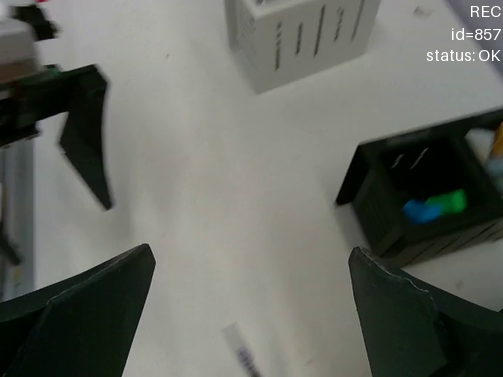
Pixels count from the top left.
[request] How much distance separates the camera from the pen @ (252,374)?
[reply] I'd estimate 14.3 in.
